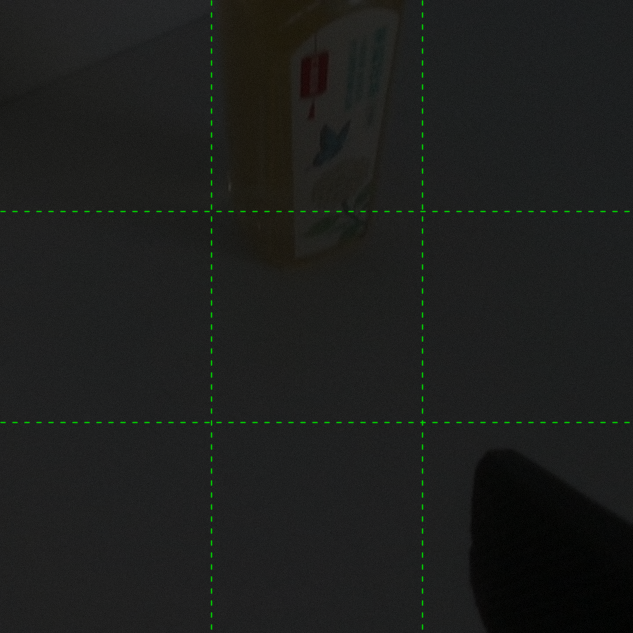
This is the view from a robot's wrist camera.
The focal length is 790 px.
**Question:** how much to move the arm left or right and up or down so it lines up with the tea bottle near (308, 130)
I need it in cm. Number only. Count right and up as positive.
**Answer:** 3.4, 2.9

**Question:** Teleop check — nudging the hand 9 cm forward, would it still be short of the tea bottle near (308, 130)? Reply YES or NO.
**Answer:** YES

